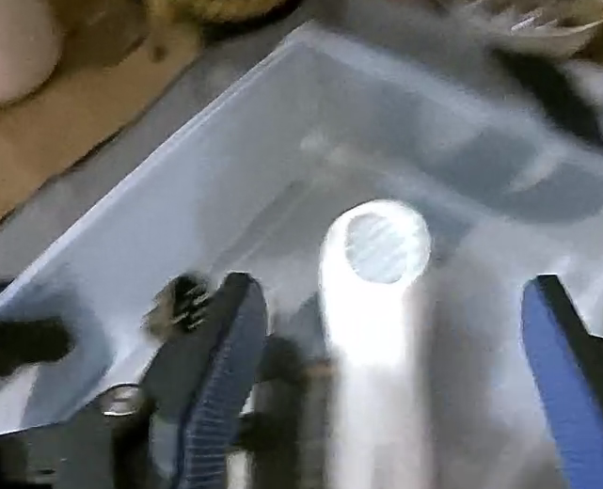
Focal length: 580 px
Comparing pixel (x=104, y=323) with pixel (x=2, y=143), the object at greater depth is pixel (x=2, y=143).
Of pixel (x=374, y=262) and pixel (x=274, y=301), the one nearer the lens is pixel (x=374, y=262).
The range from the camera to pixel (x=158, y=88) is 36.5 cm.
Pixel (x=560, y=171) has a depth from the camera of 19.5 cm.
